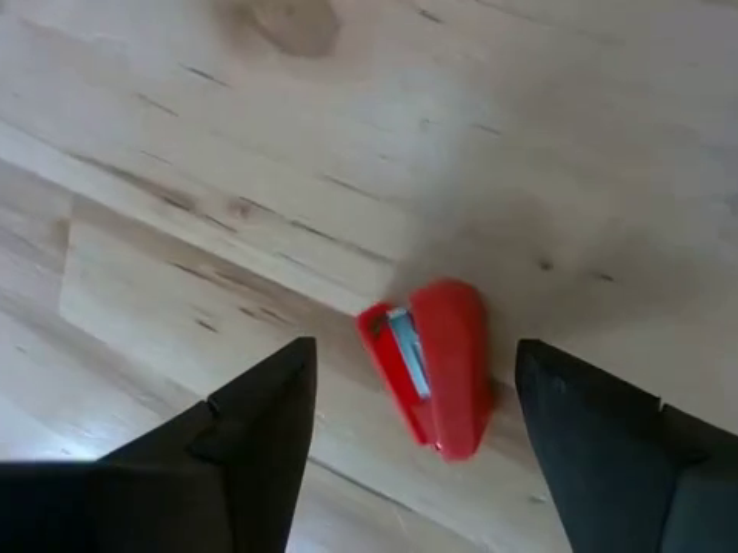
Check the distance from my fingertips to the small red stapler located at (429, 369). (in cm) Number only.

0.4

